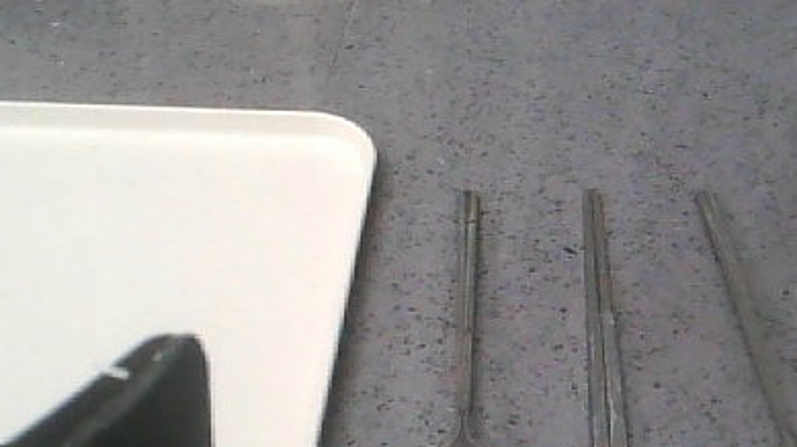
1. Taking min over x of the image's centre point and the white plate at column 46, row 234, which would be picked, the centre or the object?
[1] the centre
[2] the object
[2]
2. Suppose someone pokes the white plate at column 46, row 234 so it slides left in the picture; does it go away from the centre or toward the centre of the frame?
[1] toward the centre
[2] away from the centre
[2]
